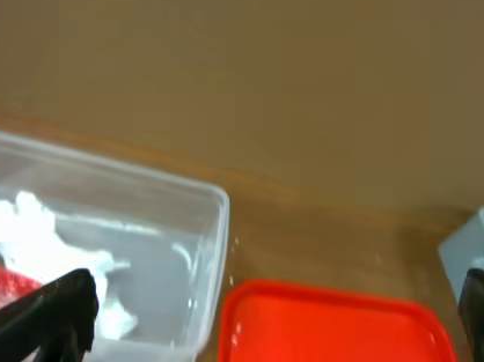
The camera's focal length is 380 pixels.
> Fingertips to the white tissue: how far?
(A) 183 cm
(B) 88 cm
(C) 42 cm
C
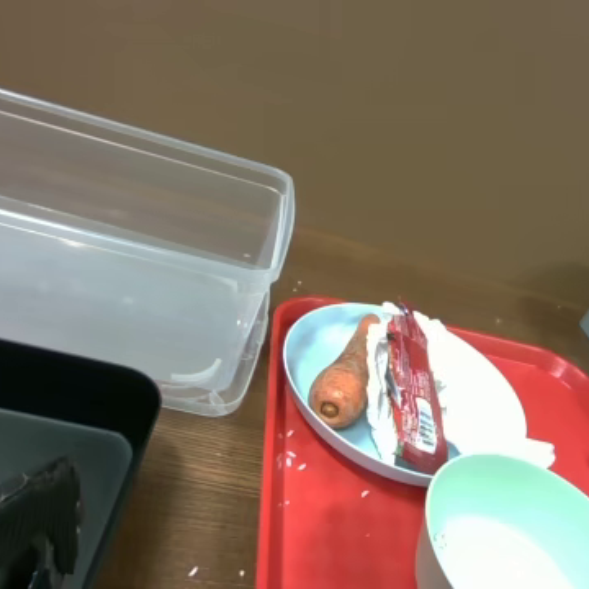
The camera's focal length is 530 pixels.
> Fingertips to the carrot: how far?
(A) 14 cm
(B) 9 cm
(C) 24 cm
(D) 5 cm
C
